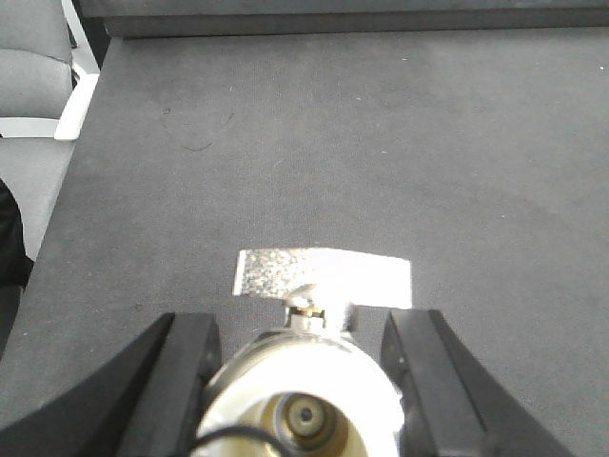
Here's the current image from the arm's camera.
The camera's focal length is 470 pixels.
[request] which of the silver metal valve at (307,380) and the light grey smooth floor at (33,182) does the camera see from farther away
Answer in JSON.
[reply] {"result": "light grey smooth floor"}
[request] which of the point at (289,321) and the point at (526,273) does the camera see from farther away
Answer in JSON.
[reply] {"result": "point at (526,273)"}
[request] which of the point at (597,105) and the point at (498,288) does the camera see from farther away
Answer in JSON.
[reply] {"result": "point at (597,105)"}
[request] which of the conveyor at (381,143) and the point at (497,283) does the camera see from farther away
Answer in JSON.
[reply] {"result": "conveyor at (381,143)"}
